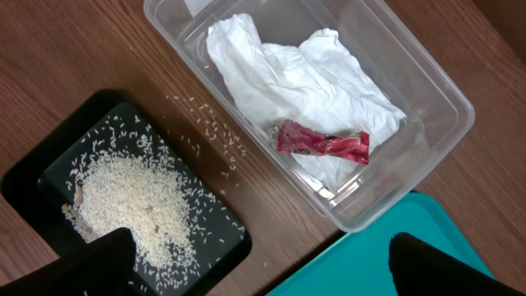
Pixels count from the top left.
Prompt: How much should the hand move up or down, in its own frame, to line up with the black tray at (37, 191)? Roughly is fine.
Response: 5 inches down

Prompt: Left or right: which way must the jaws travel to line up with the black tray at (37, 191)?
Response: Left

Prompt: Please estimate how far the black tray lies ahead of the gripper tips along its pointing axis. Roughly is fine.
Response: 9 inches

